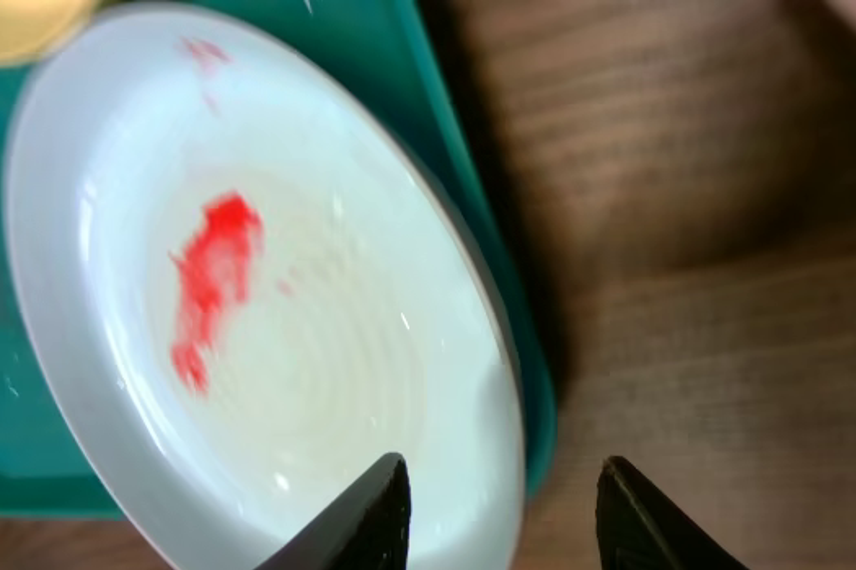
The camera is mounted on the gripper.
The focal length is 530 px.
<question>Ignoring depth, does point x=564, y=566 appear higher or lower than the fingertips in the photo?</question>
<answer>Lower.</answer>
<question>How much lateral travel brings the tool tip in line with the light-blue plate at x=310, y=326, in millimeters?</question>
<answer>Left: 53 millimeters.</answer>
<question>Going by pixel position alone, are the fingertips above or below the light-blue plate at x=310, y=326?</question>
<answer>Below.</answer>
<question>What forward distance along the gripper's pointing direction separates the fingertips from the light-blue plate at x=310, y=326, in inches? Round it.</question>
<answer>2 inches.</answer>
